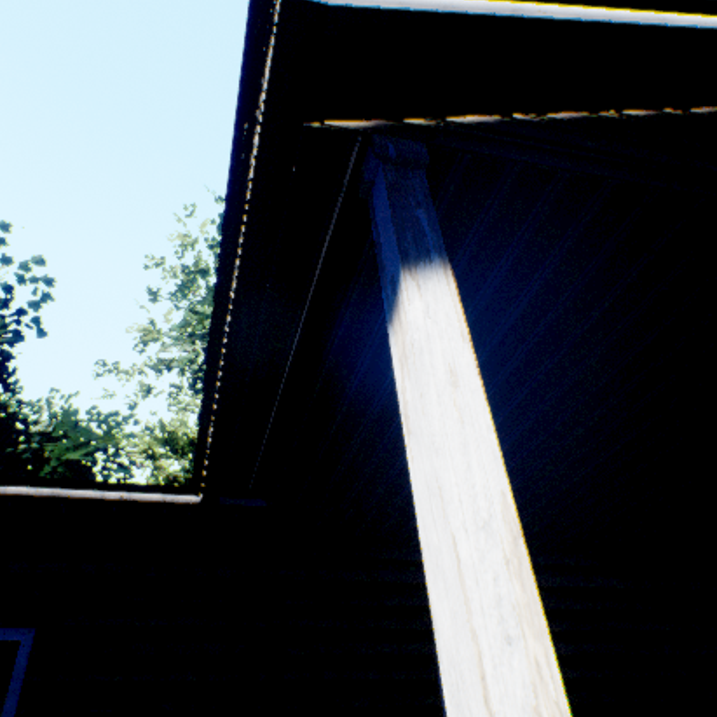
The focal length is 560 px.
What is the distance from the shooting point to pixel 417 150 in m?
2.38

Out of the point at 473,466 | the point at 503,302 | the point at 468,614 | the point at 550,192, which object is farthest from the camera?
the point at 503,302

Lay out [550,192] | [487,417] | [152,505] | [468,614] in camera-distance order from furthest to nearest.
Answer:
1. [152,505]
2. [550,192]
3. [487,417]
4. [468,614]

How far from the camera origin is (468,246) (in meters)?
2.96

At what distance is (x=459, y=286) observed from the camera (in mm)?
3208

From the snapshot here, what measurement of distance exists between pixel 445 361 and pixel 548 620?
608cm

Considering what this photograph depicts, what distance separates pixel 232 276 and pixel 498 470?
185 cm

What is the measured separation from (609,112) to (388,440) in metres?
2.75

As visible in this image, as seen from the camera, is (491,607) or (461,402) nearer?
(491,607)

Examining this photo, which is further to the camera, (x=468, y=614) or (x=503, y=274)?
(x=503, y=274)

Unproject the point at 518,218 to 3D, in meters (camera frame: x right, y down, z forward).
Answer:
(0.80, -0.70, 2.84)

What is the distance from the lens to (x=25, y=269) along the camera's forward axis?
36.2m

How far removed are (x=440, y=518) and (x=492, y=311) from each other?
2.15m

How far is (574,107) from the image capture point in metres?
3.03

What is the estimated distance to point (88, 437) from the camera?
32608 mm

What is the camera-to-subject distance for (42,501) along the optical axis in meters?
4.78

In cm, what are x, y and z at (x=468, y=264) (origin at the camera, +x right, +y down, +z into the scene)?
(59, -52, 307)

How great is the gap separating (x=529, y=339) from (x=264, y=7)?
8.28ft

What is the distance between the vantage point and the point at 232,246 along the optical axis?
2742 mm

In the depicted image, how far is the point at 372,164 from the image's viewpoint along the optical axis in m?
2.34

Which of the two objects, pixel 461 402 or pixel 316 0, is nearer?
pixel 461 402

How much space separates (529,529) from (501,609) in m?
5.68

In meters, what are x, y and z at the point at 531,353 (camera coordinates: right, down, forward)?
(1.13, -0.04, 3.79)
